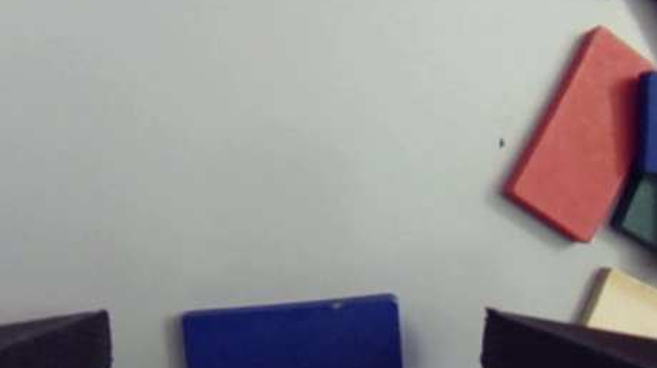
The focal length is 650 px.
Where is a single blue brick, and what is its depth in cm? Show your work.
Location: (292, 354)
Opposite edges: (186, 366), (401, 347)
Apparent span = sqrt((401 - 186)^2 + (366 - 347)^2) = 216 px
Actual span ≈ 4.2 cm
Distance = focal length * actual span / apparent span = 650 * 4.2 / 216 = 12.6 cm
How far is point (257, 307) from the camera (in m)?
0.124
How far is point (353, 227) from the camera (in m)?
0.127
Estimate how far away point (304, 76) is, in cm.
12.9
